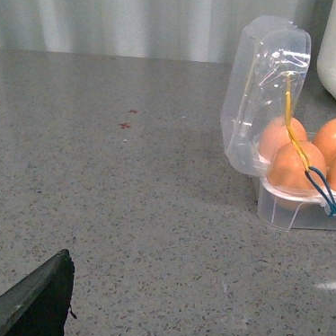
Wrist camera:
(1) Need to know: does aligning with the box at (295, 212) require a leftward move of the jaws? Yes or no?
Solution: No.
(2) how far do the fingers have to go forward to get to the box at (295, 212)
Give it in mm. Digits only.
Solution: 138
